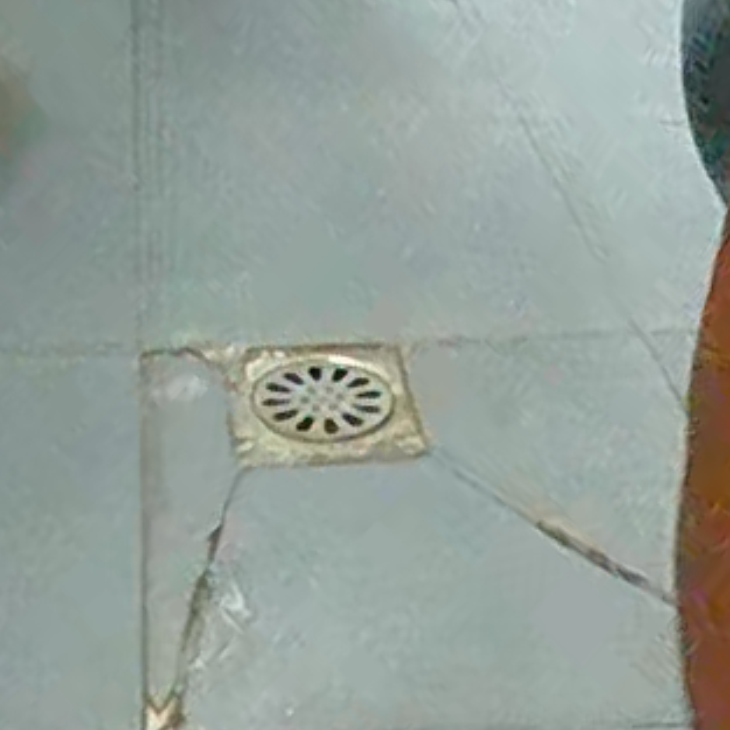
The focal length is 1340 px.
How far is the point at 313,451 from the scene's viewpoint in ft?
2.372

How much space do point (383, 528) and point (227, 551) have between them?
0.082 m

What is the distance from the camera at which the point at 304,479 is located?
70.0cm

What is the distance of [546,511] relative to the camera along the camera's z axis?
2.237 feet

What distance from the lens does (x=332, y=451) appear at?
723 mm

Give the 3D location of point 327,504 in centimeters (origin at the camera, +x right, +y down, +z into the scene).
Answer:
(-1.9, 7.2, 68.6)

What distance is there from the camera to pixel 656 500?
67.6cm

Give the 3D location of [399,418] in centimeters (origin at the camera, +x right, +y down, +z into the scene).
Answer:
(1.9, 3.0, 74.6)

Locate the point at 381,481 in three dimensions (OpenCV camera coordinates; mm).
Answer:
(8, 61, 705)

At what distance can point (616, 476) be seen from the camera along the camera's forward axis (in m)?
0.692

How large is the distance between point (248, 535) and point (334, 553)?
0.044m

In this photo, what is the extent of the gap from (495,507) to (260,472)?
4.86 inches

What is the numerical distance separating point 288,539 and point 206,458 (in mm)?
70

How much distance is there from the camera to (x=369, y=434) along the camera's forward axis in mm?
735

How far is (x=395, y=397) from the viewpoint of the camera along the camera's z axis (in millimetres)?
761

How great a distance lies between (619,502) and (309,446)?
16.6 centimetres

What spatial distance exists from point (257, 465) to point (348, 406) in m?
0.073

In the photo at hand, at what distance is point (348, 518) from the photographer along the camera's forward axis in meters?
0.680
